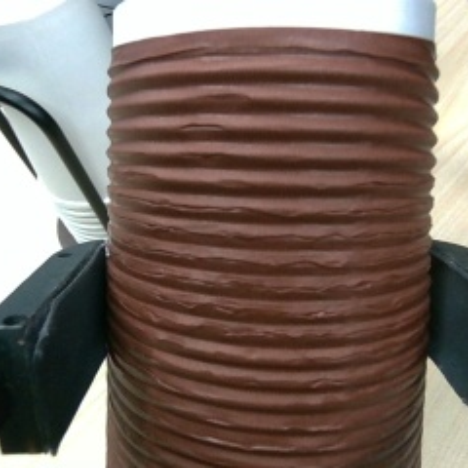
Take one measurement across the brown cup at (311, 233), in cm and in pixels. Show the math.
Physical span ≈ 5.8 cm
Edges: (110, 233), (428, 233)
Span in pixels = 428 - 110 = 318 px
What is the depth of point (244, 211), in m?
0.06
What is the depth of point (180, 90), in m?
0.06
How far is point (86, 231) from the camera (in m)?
0.24
